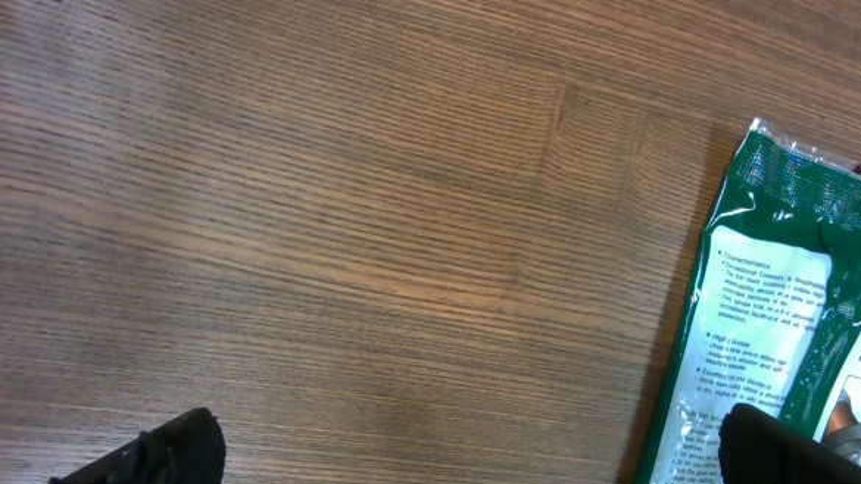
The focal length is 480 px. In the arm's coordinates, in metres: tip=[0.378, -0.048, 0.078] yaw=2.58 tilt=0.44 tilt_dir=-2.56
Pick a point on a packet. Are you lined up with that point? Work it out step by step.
Packet: pixel (821, 233)
Where the gripper would land: (424, 340)
Error right in the image ≈ 0.171 m
Error up in the image ≈ 0.044 m
Image right, in the arm's axes = (cos(yaw), sin(yaw)) = (cos(2.58), sin(2.58)) = (-0.846, 0.533)
Image up, in the arm's axes = (-sin(yaw), cos(yaw)) = (-0.533, -0.846)
Move = error right × image right + error up × image up = 0.171 × (-0.846, 0.533) + 0.044 × (-0.533, -0.846) = (-0.168, 0.054) m
Target = tip + move = (0.378, -0.048) + (-0.168, 0.054) = (0.210, 0.006) m
Length of the move = √((-0.168)² + 0.054²) = 0.176 m
Lined up (within 0.02 m)? 0.176 ≥ 0.02, so no
